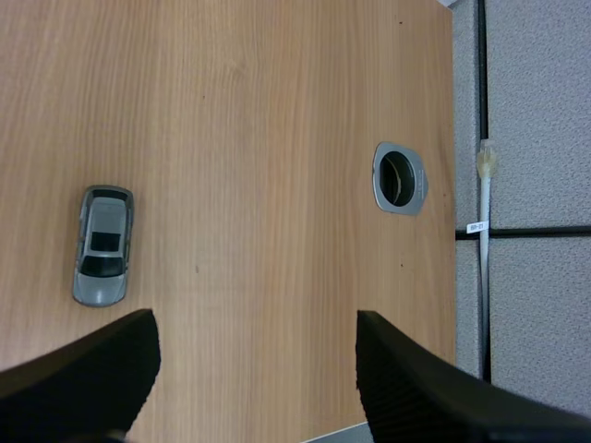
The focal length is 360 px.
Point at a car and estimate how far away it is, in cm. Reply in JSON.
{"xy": [102, 245], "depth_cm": 19.2}
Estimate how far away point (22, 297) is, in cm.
18.8
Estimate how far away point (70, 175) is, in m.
0.204
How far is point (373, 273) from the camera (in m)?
0.341
